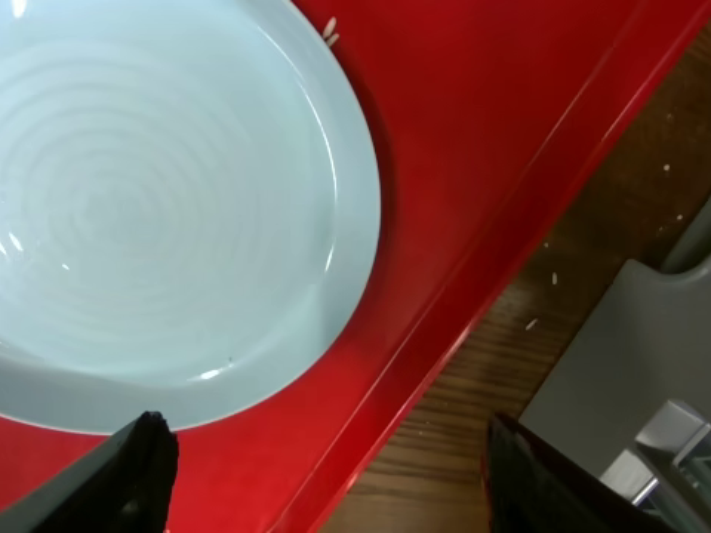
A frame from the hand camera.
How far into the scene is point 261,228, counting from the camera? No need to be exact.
19 centimetres or so.

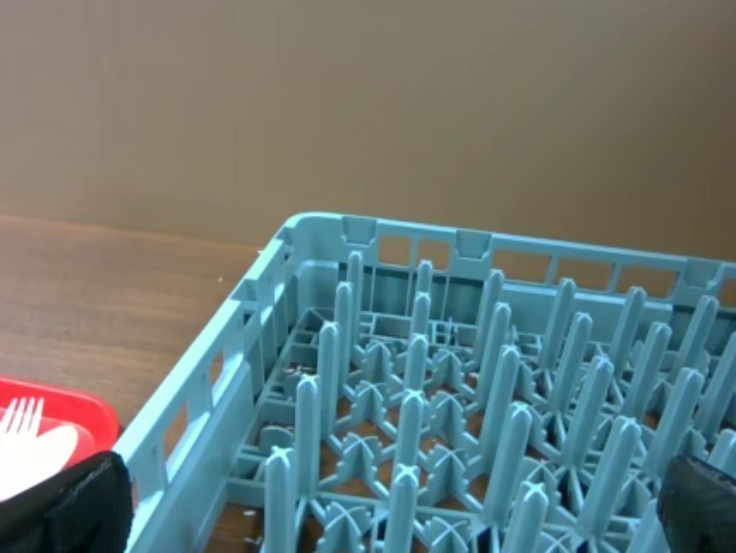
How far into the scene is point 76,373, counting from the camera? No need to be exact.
42 centimetres or so.

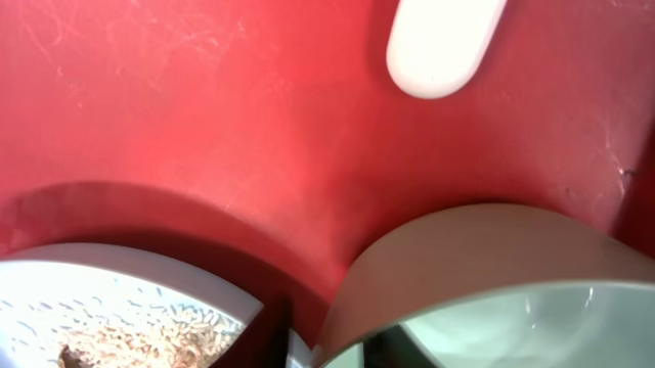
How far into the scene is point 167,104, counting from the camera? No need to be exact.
10 centimetres or so.

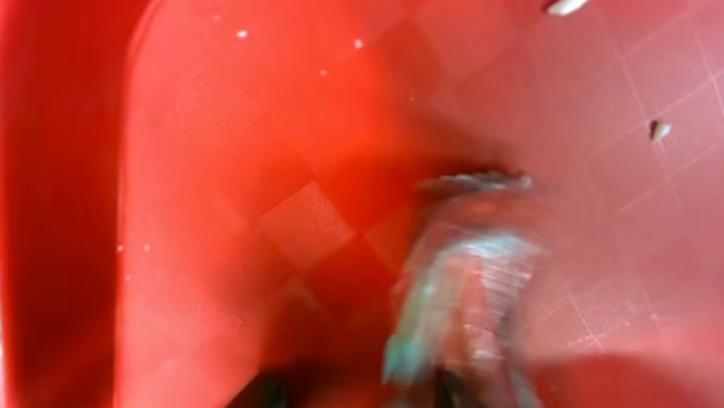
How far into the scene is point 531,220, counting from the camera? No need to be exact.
9 centimetres or so.

